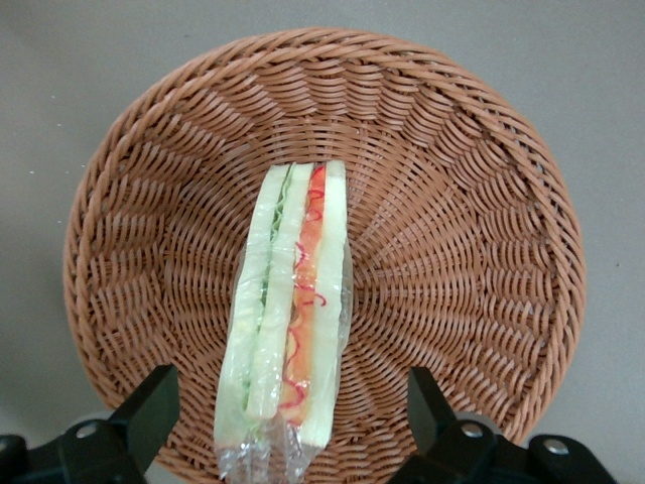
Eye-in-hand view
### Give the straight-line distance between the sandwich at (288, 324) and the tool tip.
0.8 inches

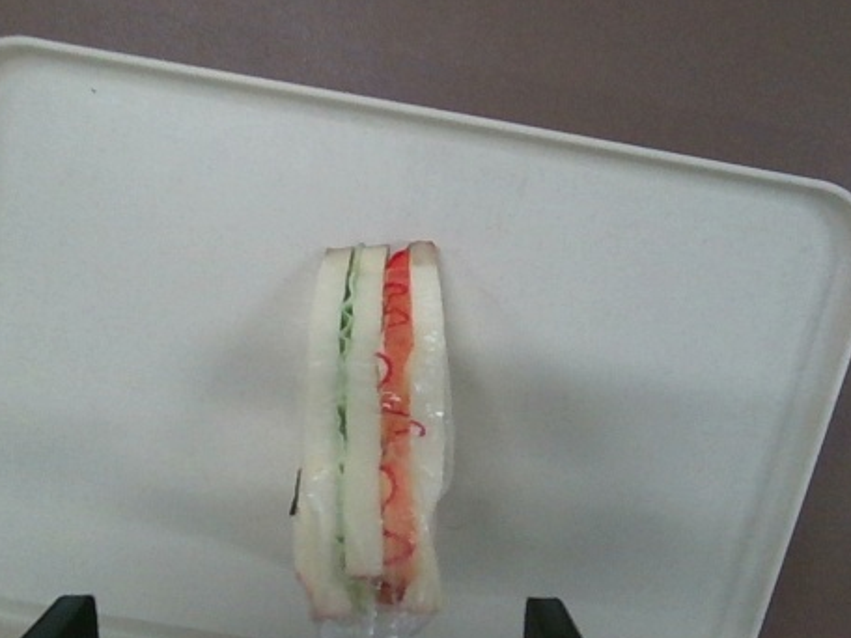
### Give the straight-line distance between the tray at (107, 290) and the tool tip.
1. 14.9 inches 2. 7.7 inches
2. 7.7 inches

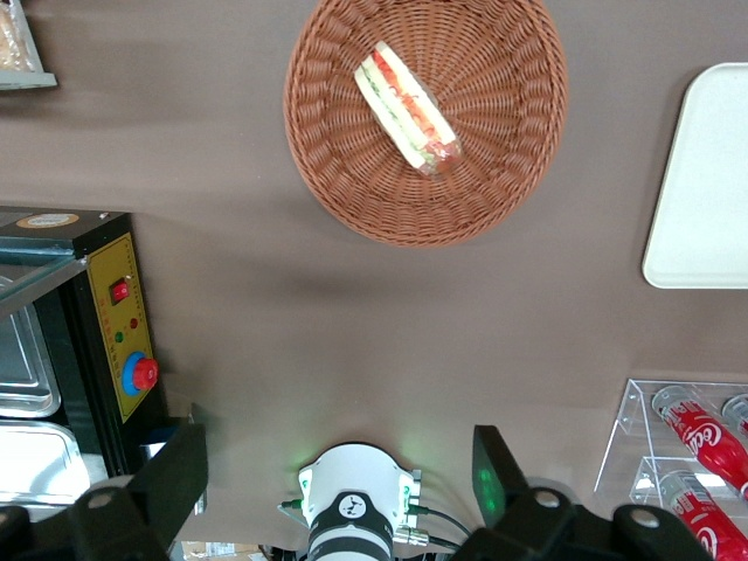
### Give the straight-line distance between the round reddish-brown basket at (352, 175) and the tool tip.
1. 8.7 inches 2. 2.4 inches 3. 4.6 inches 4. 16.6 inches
4. 16.6 inches

